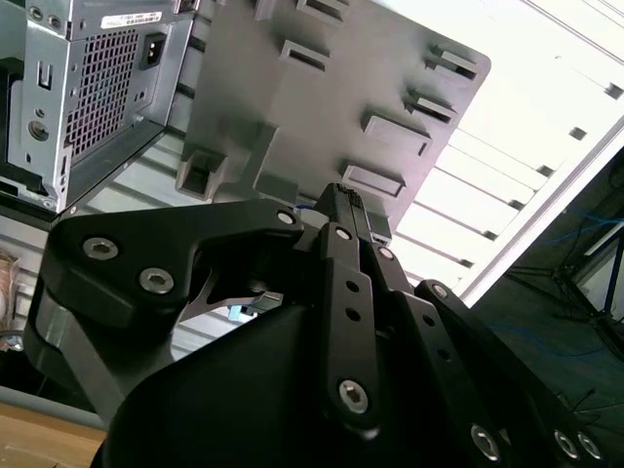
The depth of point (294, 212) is 14cm.
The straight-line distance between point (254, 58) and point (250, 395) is 30cm.
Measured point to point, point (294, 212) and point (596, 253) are 142cm apart.
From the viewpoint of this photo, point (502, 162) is 35cm away.
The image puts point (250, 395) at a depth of 6cm.
